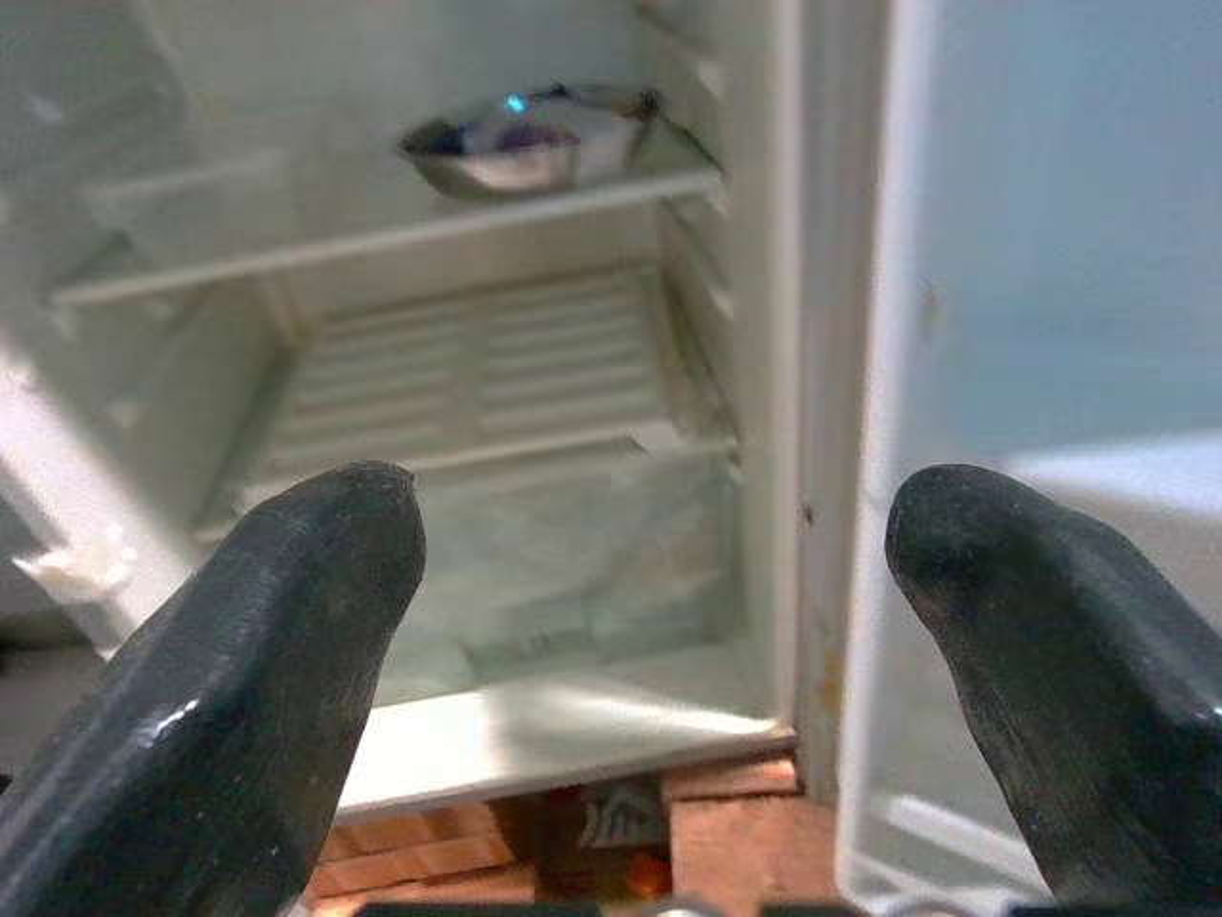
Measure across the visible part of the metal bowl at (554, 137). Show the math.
True span ≈ 13.9 cm
Opposite edges: (415, 166), (653, 118)
Span in the image = √((653 − 415)² + (166 − 118)²) = 243 px
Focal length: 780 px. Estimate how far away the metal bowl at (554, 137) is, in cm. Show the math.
Distance = focal length × true span / span in the image = 780 × 13.9 / 243 = 44.6 cm
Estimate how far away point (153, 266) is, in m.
0.428
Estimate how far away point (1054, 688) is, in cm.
7.1
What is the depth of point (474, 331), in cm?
65.0
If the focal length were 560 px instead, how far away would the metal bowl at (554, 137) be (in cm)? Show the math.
Distance = focal length × true span / span in the image = 560 × 13.9 / 243 = 32.0 cm
